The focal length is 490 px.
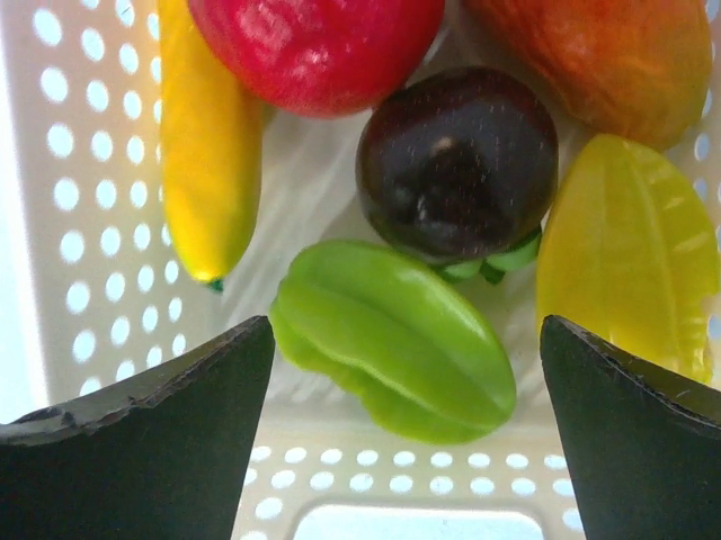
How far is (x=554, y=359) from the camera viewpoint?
130 mm

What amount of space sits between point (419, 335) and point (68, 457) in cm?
11.1

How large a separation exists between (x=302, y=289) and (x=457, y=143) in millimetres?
71

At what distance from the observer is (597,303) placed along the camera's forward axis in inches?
5.59

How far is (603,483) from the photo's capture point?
0.322ft

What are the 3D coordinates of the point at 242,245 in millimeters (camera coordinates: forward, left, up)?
(167, 39, 8)

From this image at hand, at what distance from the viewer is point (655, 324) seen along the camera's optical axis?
0.456ft

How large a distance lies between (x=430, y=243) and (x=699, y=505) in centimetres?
9.3

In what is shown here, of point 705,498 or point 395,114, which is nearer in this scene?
point 705,498

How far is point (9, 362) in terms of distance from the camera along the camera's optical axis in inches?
9.45

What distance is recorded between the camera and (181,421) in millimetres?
94

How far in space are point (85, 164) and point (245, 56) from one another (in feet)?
0.175

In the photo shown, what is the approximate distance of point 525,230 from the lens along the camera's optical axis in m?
0.144

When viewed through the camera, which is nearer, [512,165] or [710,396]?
[710,396]

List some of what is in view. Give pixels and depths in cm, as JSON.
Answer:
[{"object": "orange-red mango", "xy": [602, 57], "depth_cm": 13.6}, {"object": "red apple", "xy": [321, 46], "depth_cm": 12.9}, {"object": "yellow banana", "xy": [207, 147], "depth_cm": 16.1}]

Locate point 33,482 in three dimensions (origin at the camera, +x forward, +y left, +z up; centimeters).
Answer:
(5.9, 3.8, -2.5)

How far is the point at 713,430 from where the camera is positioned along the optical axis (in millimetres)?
62

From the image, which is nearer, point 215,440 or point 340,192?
point 215,440
